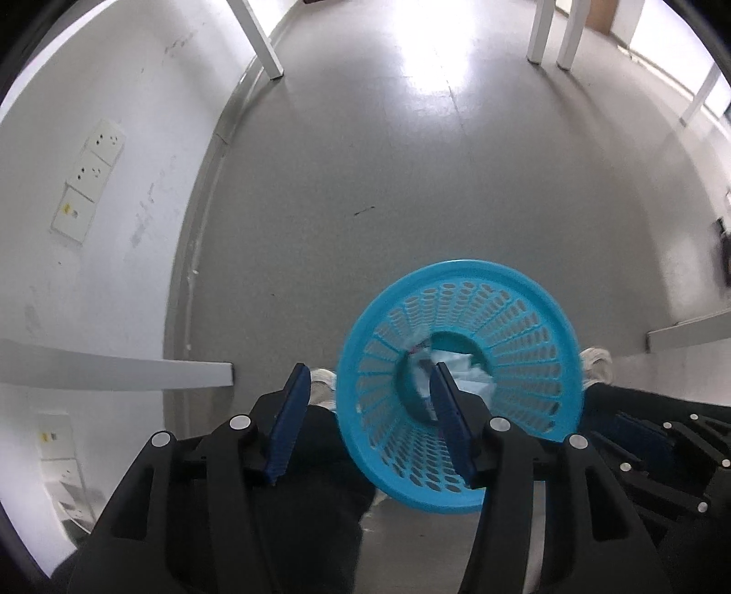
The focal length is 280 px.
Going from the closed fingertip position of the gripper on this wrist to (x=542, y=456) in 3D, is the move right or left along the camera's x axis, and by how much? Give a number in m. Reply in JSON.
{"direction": "right", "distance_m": 0.053}

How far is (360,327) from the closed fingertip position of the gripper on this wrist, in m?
0.154

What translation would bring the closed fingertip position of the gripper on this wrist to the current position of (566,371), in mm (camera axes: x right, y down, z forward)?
(219, 42, 118)

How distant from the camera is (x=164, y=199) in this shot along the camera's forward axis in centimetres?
51.5

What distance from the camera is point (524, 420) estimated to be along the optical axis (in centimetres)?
31.3

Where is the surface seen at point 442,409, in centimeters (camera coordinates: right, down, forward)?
(2.8, 4.2, 10.1)

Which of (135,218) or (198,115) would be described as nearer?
(135,218)

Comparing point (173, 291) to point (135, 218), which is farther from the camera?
point (173, 291)

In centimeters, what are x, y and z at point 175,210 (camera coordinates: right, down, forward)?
(-49.4, -23.3, 56.0)

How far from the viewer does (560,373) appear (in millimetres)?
258

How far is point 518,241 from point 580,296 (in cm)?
18.4

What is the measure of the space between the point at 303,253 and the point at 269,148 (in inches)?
15.10

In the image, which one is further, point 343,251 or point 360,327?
point 343,251

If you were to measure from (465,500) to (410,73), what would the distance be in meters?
1.068

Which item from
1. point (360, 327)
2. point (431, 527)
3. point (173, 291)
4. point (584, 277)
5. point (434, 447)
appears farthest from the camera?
point (173, 291)

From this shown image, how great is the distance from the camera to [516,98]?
2.005 feet

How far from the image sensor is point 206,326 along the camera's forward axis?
1.937 feet

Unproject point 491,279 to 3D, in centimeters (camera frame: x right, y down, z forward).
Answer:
(13.2, -2.5, 28.3)

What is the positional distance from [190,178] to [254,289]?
1.274 feet

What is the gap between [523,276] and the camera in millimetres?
265

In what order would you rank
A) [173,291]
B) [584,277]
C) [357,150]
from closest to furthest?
[584,277], [173,291], [357,150]

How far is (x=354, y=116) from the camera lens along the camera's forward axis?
66.7 cm

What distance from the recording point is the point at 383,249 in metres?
0.565

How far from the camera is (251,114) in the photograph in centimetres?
75.0

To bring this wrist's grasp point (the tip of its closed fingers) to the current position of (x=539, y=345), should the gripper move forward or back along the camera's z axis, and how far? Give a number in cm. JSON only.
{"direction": "forward", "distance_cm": 16.7}

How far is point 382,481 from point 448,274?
0.226 meters

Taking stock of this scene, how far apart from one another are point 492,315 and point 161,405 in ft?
2.292
